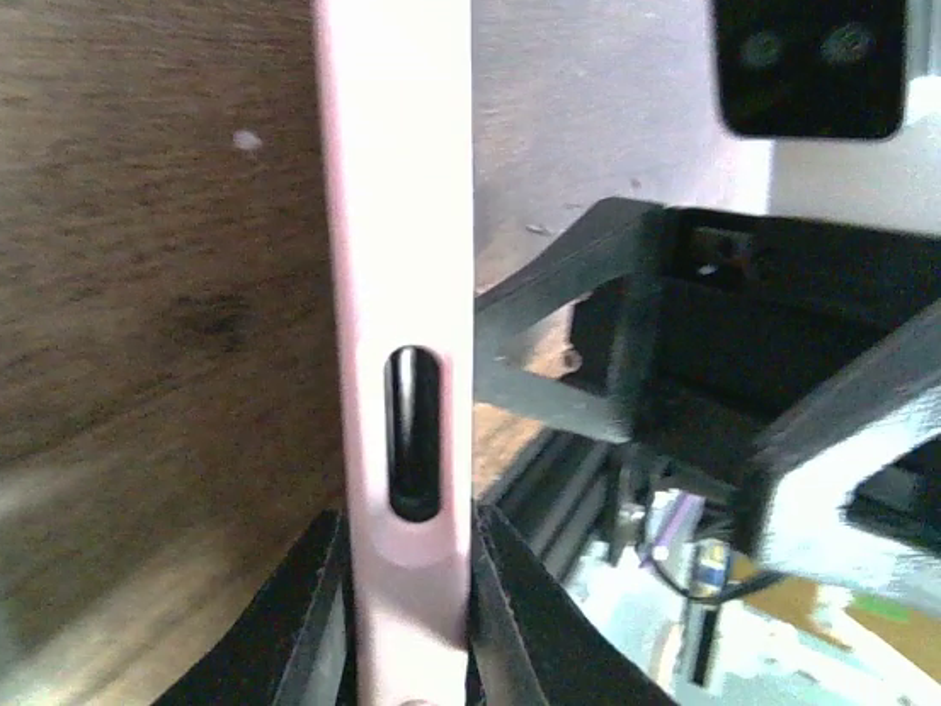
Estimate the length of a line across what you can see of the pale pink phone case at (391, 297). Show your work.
Physical size ≈ 1.3 cm
Endpoints: (335, 298), (473, 296)
Size in pixels = √((473 - 335)² + (298 - 296)²) = 138 px
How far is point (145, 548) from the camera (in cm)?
9.7
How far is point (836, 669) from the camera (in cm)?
112.2
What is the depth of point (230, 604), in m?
0.115
